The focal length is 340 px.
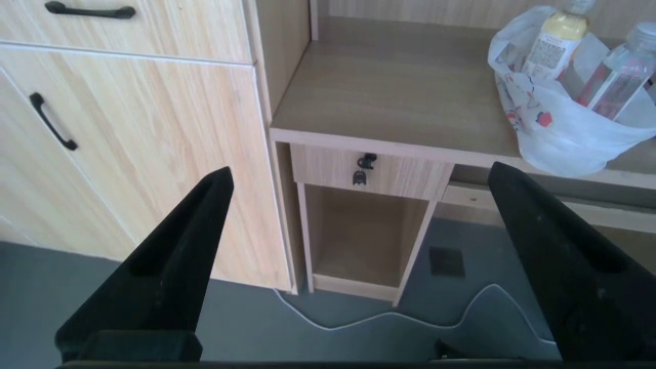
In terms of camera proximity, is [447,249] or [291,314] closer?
[291,314]

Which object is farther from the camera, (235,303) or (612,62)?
(235,303)

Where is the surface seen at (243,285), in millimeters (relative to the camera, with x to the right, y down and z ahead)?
(-244, 277, 993)

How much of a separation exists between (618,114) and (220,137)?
1.798 ft

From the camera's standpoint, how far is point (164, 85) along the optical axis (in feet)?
1.59

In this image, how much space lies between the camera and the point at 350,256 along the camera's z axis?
0.94 meters

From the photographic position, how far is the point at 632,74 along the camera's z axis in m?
0.38

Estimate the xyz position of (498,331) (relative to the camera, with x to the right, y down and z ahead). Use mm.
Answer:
(473, 383, 917)

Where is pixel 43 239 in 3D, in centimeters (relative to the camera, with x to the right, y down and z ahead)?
(-78.5, 13.2, 93.5)

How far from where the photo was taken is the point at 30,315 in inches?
36.56

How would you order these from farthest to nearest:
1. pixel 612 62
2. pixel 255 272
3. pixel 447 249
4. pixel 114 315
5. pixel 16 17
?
1. pixel 447 249
2. pixel 255 272
3. pixel 16 17
4. pixel 612 62
5. pixel 114 315

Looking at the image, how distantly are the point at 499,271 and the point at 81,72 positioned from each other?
1111 millimetres

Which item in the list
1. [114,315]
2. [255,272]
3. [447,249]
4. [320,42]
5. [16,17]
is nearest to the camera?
[114,315]

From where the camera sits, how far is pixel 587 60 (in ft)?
1.70

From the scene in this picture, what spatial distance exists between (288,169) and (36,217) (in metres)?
0.70

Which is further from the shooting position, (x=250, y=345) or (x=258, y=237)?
(x=250, y=345)

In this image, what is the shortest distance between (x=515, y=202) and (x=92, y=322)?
4.84 inches

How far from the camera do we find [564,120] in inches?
16.29

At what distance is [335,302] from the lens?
3.154ft

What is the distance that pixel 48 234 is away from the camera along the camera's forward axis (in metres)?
0.91

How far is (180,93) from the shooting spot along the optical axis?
49.0 cm

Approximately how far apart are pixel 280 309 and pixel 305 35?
708mm

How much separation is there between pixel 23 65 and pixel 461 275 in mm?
1088
